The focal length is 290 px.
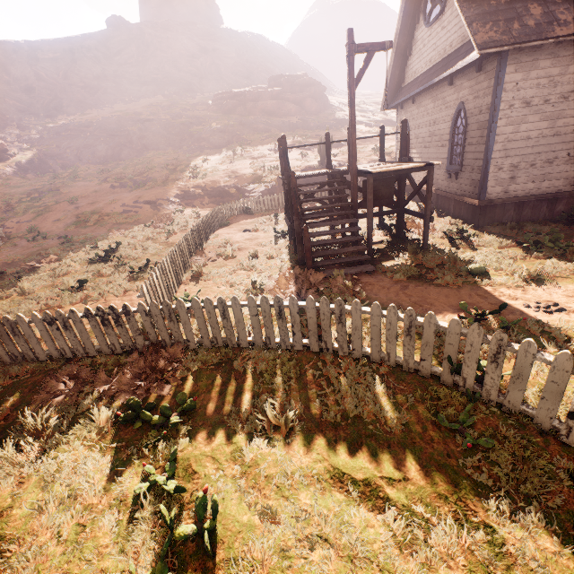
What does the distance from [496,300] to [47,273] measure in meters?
14.2

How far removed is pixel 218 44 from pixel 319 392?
7720 centimetres

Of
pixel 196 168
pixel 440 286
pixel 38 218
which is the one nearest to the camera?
pixel 440 286

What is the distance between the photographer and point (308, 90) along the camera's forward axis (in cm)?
4384

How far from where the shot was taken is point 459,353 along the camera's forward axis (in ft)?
14.1

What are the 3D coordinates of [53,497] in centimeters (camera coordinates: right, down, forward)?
(-243, 219, 299)

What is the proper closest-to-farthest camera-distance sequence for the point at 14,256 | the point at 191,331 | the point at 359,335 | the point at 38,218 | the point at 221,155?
the point at 359,335 < the point at 191,331 < the point at 14,256 < the point at 38,218 < the point at 221,155

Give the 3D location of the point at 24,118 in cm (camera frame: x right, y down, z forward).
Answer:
(-3942, -2527, 4312)

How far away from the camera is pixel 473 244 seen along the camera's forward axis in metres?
8.48

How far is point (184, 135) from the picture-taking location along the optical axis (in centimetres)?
3766

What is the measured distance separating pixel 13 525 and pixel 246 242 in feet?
32.9

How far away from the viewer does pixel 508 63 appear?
786cm

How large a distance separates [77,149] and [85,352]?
145 ft

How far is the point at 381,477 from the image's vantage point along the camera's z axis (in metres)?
2.87

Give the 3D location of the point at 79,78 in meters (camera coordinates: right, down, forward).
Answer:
(-35.74, -35.90, 49.41)

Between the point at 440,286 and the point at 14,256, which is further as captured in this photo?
the point at 14,256

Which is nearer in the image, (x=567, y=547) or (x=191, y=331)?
(x=567, y=547)

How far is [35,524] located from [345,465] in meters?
3.17

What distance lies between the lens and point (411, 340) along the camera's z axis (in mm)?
3920

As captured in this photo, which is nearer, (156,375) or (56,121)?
(156,375)

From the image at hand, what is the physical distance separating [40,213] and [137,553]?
96.1 ft

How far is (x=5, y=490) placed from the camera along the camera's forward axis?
3.34 metres

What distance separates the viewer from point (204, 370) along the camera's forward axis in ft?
15.8
